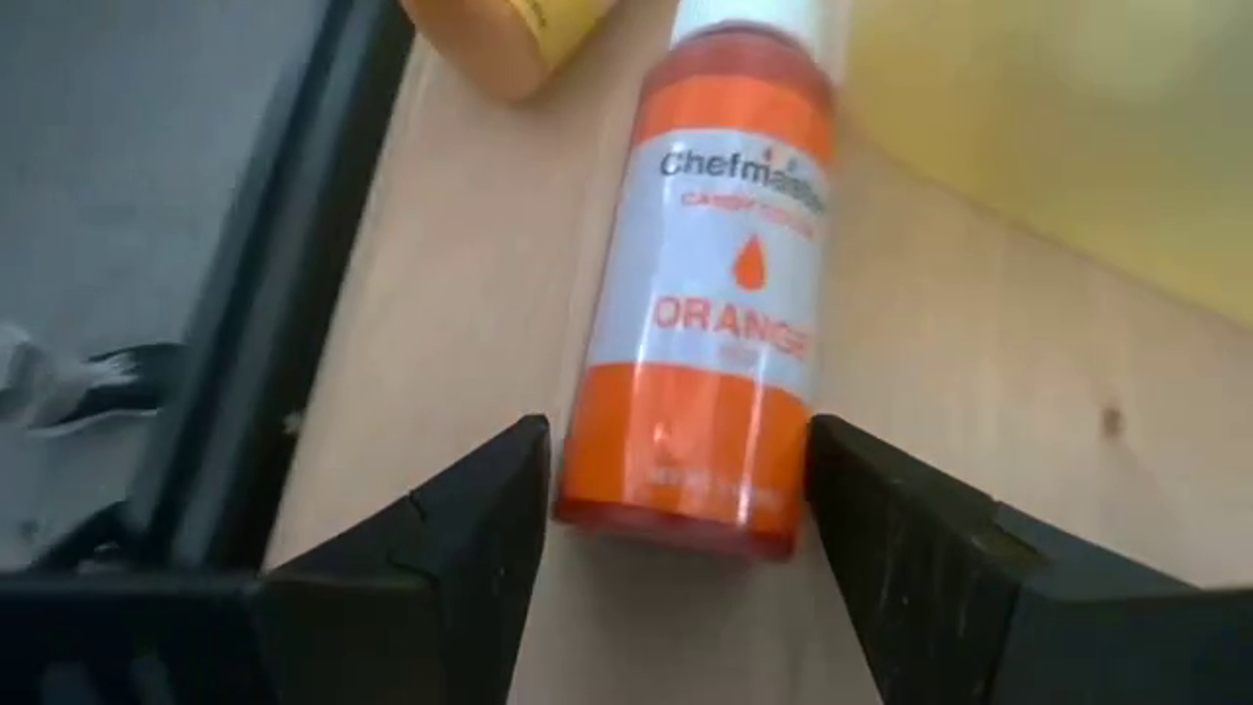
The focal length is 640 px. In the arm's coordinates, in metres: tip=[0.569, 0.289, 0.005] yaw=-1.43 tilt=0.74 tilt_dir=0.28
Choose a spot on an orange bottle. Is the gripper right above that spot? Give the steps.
Orange bottle: at (686, 443)
Going straight down, the gripper lands at: (686, 456)
Offset right in the image ≈ 0.001 m
Offset up in the image ≈ -0.005 m (as if seen from straight overhead; perspective puts the point's pixel above the landing spot)
Image right, in the arm's axes = (cos(yaw), sin(yaw)) = (cos(-1.43), sin(-1.43)) = (0.140, -0.990)
Image up, in the arm's axes = (-sin(yaw), cos(yaw)) = (0.990, 0.140)
Move = offset right × image right + offset up × image up = 0.001 × (0.140, -0.990) + (-0.005) × (0.990, 0.140) = (-0.005, -0.002) m
Goal = tip + move = (0.569, 0.289) + (-0.005, -0.002) = (0.564, 0.287) m
Length of the move = √((-0.005)² + (-0.002)²) = 0.005 m
Lined up (within 0.02 m)? 0.005 < 0.02, so yes
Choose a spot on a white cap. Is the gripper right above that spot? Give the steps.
White cap: at (803, 28)
Going straight down, the gripper lands at: (686, 456)
Offset right in the image ≈ 0.023 m
Offset up in the image ≈ 0.063 m
Image right, in the arm's axes = (cos(yaw), sin(yaw)) = (cos(-1.43), sin(-1.43)) = (0.140, -0.990)
Image up, in the arm's axes = (-sin(yaw), cos(yaw)) = (0.990, 0.140)
Move = offset right × image right + offset up × image up = 0.023 × (0.140, -0.990) + 0.063 × (0.990, 0.140) = (0.066, -0.014) m
Goal = tip + move = (0.569, 0.289) + (0.066, -0.014) = (0.635, 0.275) m
Length of the move = √(0.066² + (-0.014)²) = 0.067 m
Lined up (within 0.02 m)? 0.067 ≥ 0.02, so no
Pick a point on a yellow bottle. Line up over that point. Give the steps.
Yellow bottle: at (506, 40)
Going straight down, the gripper lands at: (686, 456)
Offset right in the image ≈ -0.031 m
Offset up in the image ≈ 0.076 m
Image right, in the arm's axes = (cos(yaw), sin(yaw)) = (cos(-1.43), sin(-1.43)) = (0.140, -0.990)
Image up, in the arm's axes = (-sin(yaw), cos(yaw)) = (0.990, 0.140)
Move = offset right × image right + offset up × image up = -0.031 × (0.140, -0.990) + 0.076 × (0.990, 0.140) = (0.071, 0.041) m
Goal = tip + move = (0.569, 0.289) + (0.071, 0.041) = (0.640, 0.330) m
Length of the move = √(0.071² + 0.041²) = 0.082 m
Lined up to begin with (within 0.02 m)? 0.082 ≥ 0.02, so no
